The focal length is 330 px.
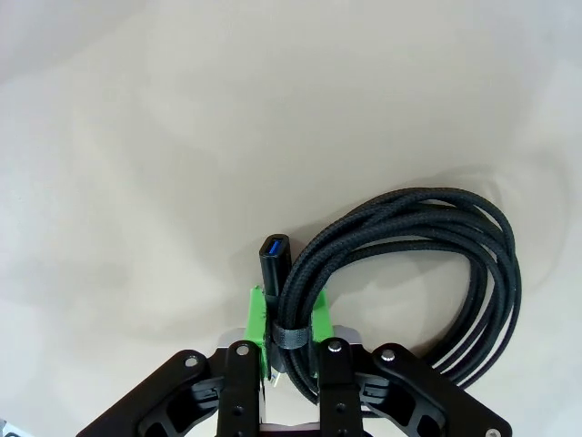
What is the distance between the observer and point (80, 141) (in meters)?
0.128

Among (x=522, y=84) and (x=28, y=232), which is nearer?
(x=522, y=84)

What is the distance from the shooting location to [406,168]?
5.26 inches

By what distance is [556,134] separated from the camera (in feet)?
0.411

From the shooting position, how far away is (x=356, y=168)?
0.134m

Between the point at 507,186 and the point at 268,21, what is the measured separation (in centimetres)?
13.2

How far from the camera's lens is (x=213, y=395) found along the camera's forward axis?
9.7 cm

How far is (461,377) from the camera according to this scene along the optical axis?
0.156m

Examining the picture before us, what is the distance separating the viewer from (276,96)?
0.123m

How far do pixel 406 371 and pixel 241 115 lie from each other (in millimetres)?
112

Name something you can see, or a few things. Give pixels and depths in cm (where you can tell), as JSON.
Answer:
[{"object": "coiled black braided cable", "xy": [428, 272]}, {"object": "blue-tipped USB plug", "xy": [273, 257], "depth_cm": 13.1}]

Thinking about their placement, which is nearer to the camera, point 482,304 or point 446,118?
point 446,118

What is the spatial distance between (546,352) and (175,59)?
0.299 metres

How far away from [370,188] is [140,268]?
115 mm

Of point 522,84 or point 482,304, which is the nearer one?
point 522,84

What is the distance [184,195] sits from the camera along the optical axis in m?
0.138

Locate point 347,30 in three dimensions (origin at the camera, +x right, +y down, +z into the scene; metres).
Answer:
(0.023, -0.077, 0.113)

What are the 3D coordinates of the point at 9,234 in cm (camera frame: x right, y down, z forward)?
(-16.7, 0.5, 14.5)
